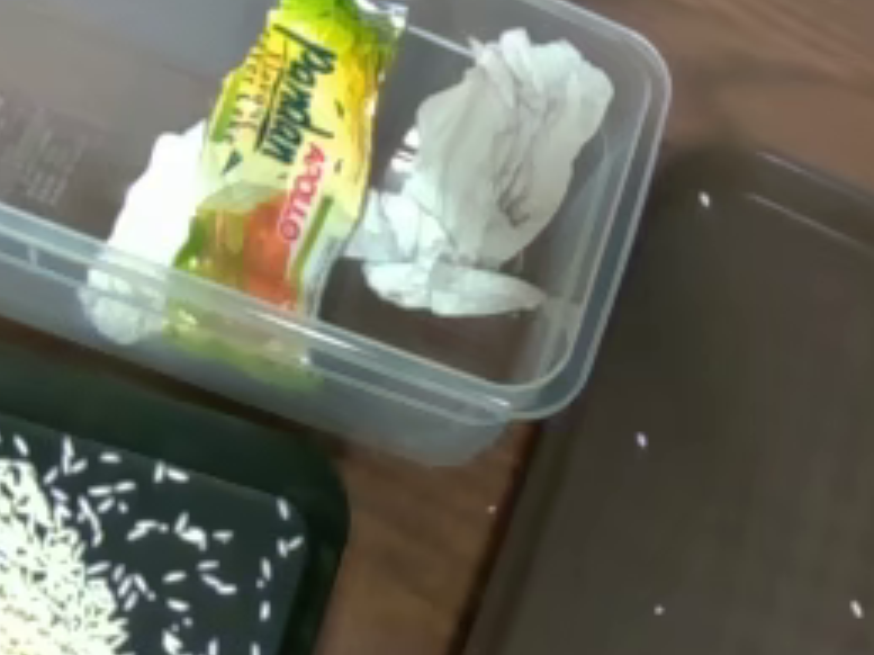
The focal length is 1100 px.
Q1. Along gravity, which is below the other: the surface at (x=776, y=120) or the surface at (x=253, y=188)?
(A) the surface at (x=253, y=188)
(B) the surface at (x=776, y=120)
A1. B

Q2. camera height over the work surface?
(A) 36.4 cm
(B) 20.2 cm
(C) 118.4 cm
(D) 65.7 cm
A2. A

